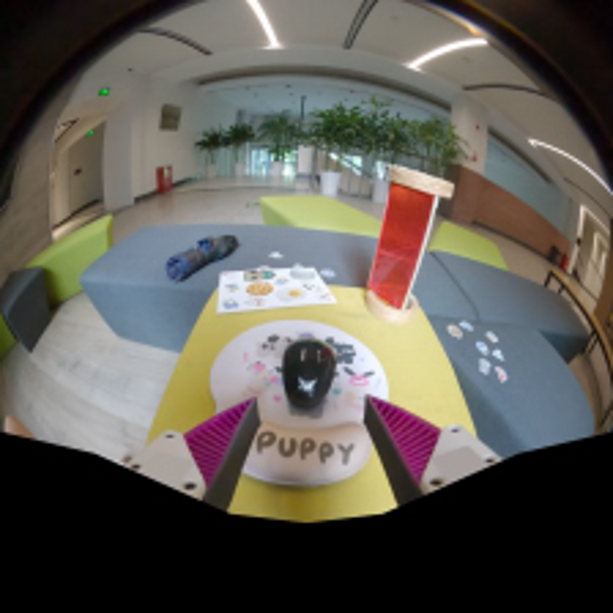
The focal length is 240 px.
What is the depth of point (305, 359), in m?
0.258
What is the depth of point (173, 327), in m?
0.660
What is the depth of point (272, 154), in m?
5.055
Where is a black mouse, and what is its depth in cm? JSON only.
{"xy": [310, 365], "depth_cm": 25.4}
